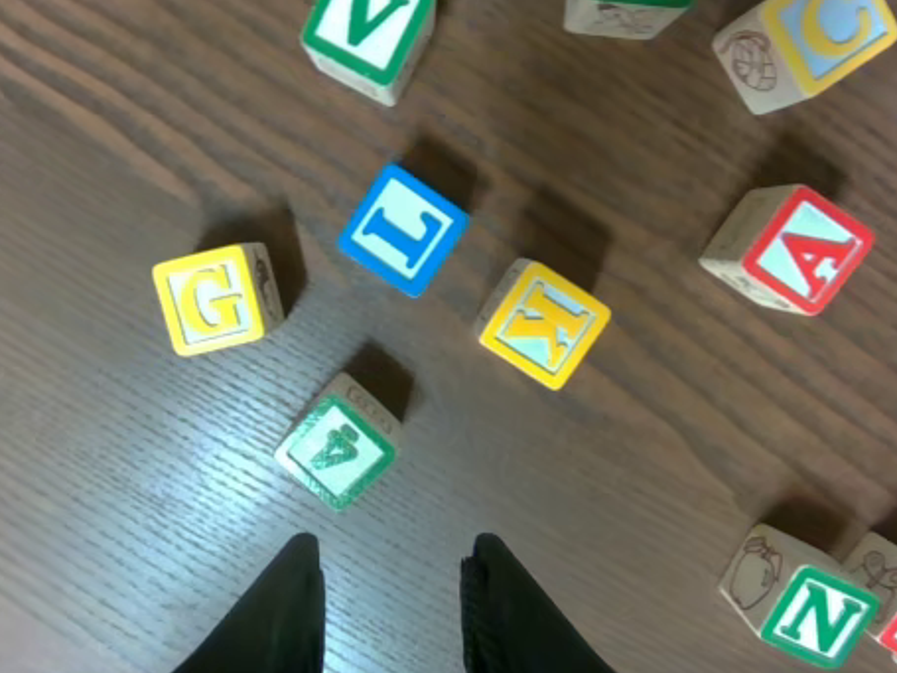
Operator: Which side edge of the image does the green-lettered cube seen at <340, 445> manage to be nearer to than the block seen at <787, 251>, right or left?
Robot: left
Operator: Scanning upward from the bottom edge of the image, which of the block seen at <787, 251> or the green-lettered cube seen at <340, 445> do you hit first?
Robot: the green-lettered cube
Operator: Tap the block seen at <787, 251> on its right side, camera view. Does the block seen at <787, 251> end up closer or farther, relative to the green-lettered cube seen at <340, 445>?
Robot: closer
